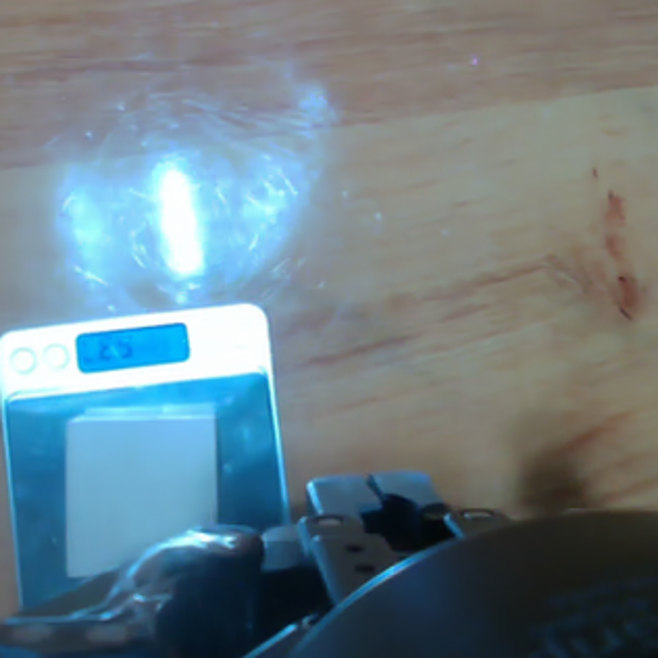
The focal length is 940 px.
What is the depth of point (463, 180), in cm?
37.9
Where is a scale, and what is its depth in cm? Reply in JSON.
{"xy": [136, 394], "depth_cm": 36.1}
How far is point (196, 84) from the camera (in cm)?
38.1
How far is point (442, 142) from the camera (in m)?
0.380
